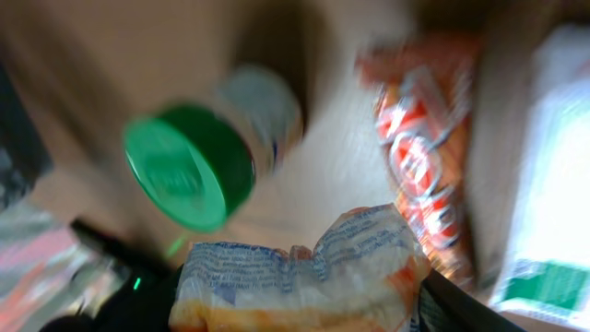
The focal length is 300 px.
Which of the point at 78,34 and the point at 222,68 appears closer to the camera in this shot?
the point at 222,68

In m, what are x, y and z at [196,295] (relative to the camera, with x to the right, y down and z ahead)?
(-0.022, 0.030, 0.068)

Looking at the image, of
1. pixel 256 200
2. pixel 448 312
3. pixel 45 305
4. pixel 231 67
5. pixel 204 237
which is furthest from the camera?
pixel 45 305

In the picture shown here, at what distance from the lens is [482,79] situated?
13.7cm

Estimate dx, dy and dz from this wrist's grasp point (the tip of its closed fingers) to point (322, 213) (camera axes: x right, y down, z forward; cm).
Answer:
(2.3, 0.2, 13.4)

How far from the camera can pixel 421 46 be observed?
0.136m

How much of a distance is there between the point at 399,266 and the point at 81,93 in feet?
1.149

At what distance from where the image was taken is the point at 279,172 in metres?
0.228

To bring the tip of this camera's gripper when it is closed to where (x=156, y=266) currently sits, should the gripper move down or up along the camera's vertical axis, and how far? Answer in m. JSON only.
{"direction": "down", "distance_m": 0.117}

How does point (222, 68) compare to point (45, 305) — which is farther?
point (45, 305)

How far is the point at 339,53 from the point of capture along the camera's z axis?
162 millimetres

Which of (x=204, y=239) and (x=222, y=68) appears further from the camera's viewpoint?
(x=204, y=239)

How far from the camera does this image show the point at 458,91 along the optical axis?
0.133m

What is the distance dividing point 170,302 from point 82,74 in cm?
30.6

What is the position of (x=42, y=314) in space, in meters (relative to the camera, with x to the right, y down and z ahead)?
(-0.760, 0.458, 0.904)

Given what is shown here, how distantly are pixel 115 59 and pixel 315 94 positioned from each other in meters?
0.185

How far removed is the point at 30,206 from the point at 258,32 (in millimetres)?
694

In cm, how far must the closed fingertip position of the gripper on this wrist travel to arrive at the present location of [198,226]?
7.5

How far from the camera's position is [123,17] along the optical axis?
22.3 centimetres

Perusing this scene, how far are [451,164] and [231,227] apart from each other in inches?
8.44

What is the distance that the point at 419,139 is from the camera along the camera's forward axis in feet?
0.467

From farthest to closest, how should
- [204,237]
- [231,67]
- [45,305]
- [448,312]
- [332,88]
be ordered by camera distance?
[45,305] > [204,237] > [231,67] > [332,88] > [448,312]

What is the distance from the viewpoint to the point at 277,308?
0.067 metres

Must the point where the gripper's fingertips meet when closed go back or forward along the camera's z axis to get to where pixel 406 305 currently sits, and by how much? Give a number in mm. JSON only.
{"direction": "back", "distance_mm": 24}

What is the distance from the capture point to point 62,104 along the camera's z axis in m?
0.336

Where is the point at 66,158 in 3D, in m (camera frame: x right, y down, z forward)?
(-0.307, -0.009, 0.403)

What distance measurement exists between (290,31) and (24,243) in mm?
1061
